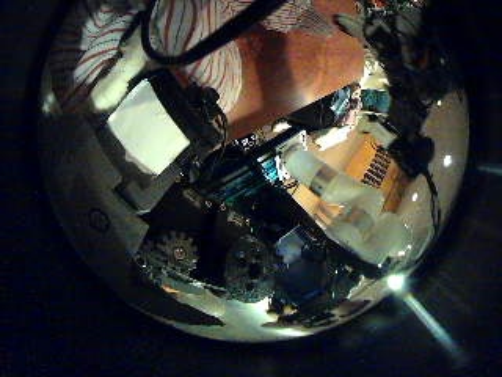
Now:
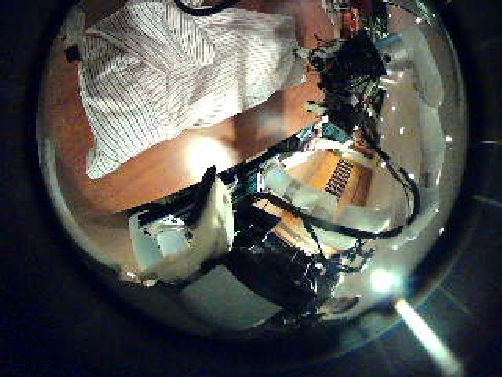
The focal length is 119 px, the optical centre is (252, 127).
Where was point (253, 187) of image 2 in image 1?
[272, 175]
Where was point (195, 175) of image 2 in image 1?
[163, 161]
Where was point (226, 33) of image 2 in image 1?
out of view
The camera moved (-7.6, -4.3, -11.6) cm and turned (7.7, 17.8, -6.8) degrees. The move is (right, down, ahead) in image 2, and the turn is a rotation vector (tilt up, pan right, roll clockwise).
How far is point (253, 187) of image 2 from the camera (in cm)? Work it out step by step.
Match in image 1: (272, 175)
Lens distortion: small
Without the rotation = (272, 175) rotated by (-7.7, -17.8, 6.8) degrees = (228, 195)
Disparity in x = 228 - 253 = -25 px
Pixels from centre = 228 - 252 = -24 px
Depth = (focal length * move right - pixels from centre * move ahead) / disparity = (119 * (-7.6) - (-24) * (-11.6)) / (-25) = (-904.4 - 278.4) / (-25) = -1182.8 / (-25) = 47.3 cm
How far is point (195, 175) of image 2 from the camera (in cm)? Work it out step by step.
Match in image 1: (163, 161)
Lens distortion: too large to triangulate
Depth: about 21.6 cm
